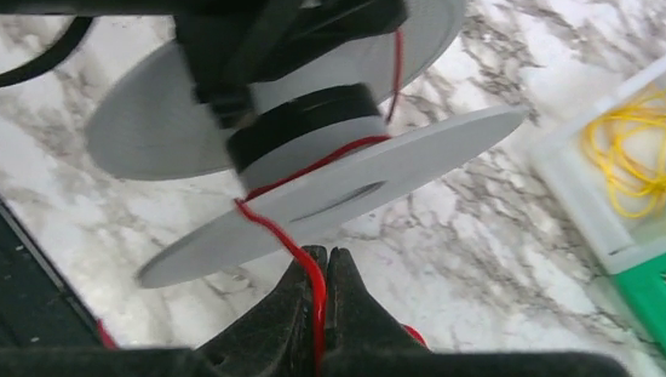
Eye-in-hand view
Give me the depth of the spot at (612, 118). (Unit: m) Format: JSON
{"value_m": 0.46}

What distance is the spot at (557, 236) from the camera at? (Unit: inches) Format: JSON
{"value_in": 17}

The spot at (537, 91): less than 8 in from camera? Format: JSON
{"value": false}

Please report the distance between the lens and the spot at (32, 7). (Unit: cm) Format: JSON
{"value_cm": 10}

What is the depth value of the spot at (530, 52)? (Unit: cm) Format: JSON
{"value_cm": 47}

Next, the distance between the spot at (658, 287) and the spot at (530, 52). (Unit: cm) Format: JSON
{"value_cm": 23}

